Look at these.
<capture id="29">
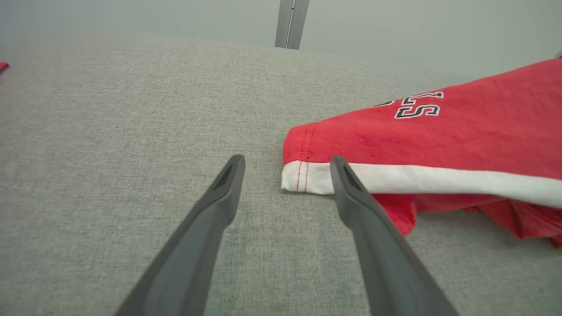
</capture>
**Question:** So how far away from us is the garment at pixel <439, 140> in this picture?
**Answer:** Around 0.124m.

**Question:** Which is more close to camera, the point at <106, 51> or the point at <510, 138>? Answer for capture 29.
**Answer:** The point at <510, 138> sits closer.

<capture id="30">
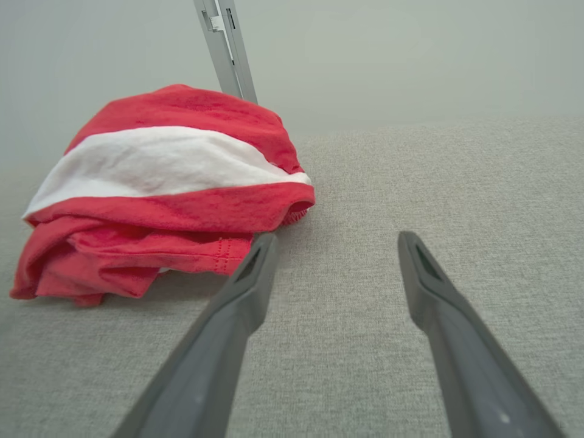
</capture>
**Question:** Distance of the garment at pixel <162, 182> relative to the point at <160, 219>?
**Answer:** I'd say 0.021m.

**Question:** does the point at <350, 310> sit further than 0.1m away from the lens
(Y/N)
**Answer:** Y

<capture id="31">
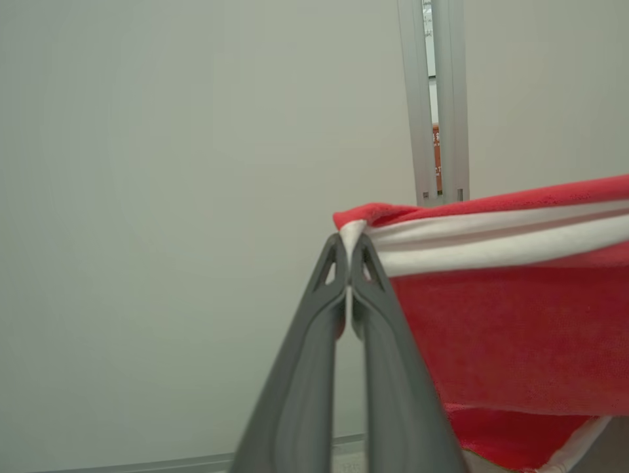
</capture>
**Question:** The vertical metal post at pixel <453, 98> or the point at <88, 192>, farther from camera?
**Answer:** That would be the point at <88, 192>.

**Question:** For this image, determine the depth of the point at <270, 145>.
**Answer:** About 0.433m from the camera.

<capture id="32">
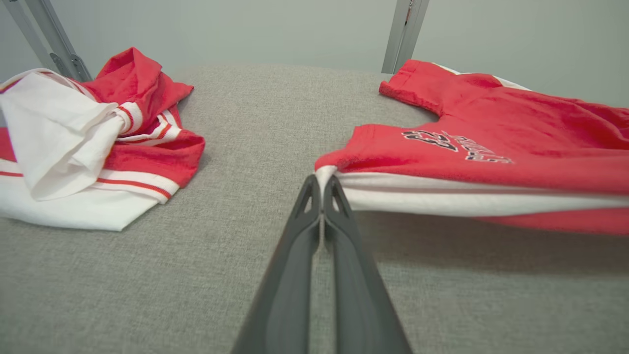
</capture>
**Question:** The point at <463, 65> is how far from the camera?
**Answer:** 0.639m.

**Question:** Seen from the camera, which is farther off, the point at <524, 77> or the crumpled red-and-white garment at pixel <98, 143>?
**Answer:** Farther: the point at <524, 77>

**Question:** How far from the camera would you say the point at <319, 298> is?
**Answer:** Looks like 0.133m.

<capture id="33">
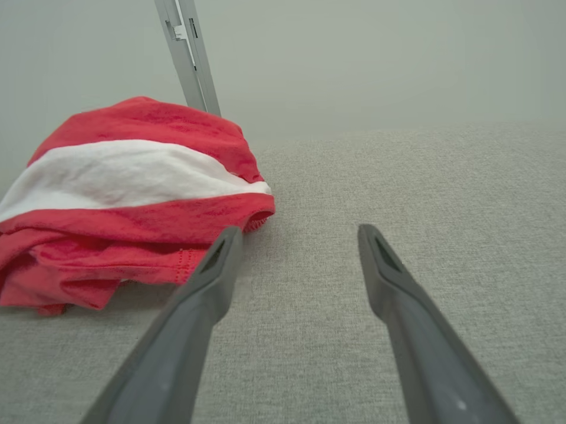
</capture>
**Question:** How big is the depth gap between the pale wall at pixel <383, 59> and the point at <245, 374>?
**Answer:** Close to 0.439m.

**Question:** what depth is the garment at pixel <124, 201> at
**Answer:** Roughly 0.165m from the viewpoint.

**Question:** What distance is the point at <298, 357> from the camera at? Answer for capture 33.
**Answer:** Roughly 0.156m.

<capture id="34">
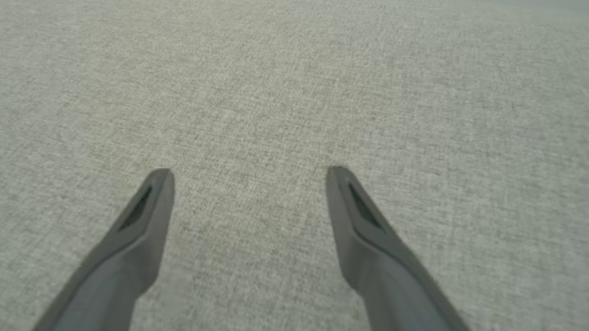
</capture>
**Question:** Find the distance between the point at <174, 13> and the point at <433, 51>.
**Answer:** 0.150m or so.

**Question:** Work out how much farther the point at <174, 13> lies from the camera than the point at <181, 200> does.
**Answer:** 0.103m farther.

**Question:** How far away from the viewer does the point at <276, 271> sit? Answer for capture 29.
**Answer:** Around 0.110m.

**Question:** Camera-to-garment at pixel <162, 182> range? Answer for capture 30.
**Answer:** It's 0.174m away.

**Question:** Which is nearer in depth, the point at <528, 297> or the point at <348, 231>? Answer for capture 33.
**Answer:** The point at <528, 297> is the nearer one.

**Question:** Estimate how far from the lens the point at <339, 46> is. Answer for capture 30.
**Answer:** 0.587m.

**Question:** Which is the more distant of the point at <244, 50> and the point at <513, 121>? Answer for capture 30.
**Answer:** The point at <244, 50>.

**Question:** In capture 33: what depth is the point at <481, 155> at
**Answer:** 0.297m.

